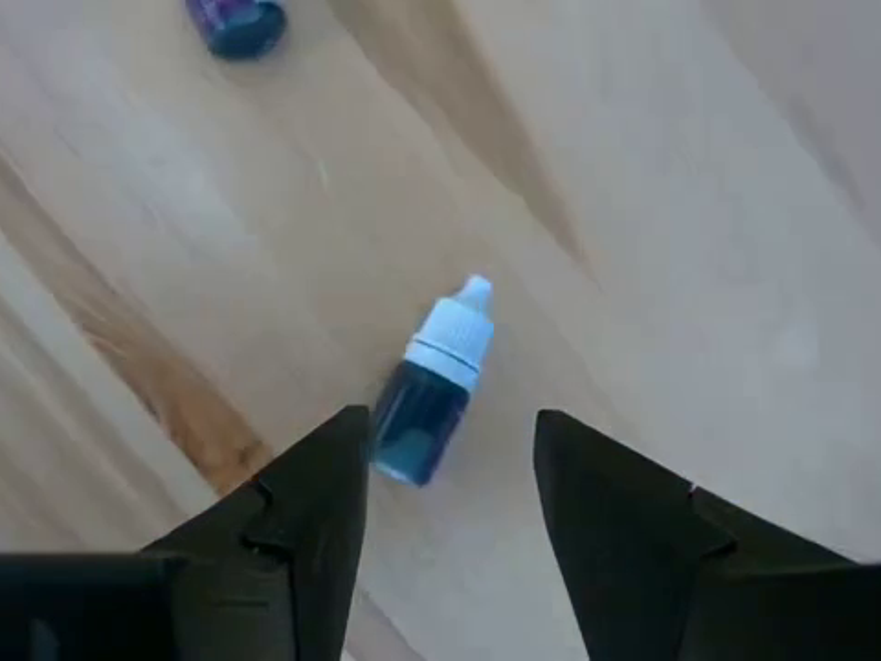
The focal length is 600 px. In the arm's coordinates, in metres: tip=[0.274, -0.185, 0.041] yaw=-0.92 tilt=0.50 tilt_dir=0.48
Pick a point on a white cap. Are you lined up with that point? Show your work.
White cap: pixel (454, 333)
Spot straight below the gripper: (438, 436)
Error right in the image ~ 0.004 m
Error up in the image ~ 0.026 m
Image right, in the arm's axes = (cos(yaw), sin(yaw)) = (cos(-0.92), sin(-0.92)) = (0.606, -0.796)
Image up, in the arm's axes = (-sin(yaw), cos(yaw)) = (0.796, 0.606)
Move = error right * image right + error up * image up = 0.004 * (0.606, -0.796) + 0.026 * (0.796, 0.606) = (0.023, 0.013) m
New position = tip + move = (0.274, -0.185) + (0.023, 0.013) = (0.297, -0.172) m
Length of the move = sqrt(0.023**2 + 0.013**2) = 0.026 m
Lined up (within 0.02 m)? 0.026 >= 0.02, so no
